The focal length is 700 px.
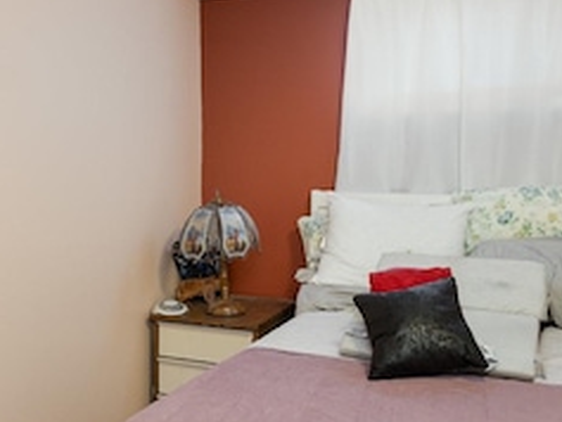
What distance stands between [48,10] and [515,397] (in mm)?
2108

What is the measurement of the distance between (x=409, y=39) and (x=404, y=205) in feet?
2.54

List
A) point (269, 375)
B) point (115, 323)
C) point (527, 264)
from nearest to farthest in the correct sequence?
1. point (269, 375)
2. point (527, 264)
3. point (115, 323)

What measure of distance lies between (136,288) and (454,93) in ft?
5.64

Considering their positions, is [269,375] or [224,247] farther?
[224,247]

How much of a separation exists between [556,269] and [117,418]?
1952 millimetres

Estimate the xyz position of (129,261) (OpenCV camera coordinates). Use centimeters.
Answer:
(-70, 23, 318)

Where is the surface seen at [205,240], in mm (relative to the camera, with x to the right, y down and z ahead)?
(-371, 134, 3338)

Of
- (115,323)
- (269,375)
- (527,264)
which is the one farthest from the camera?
(115,323)

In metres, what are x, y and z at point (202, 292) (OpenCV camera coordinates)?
(-0.39, 0.39, 3.45)

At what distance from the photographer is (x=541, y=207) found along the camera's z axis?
2960 millimetres

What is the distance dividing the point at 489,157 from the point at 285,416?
178 cm

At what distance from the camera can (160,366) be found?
328cm

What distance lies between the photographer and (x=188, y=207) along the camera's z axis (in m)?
3.67

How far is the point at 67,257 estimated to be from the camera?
2.80 m

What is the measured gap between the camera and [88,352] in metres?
2.94

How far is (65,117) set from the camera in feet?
8.98

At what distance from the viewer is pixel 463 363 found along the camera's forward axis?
2145mm

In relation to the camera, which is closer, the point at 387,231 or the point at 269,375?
the point at 269,375

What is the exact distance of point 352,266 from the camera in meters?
3.05

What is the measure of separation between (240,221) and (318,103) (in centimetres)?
72

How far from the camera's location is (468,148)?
3185 mm
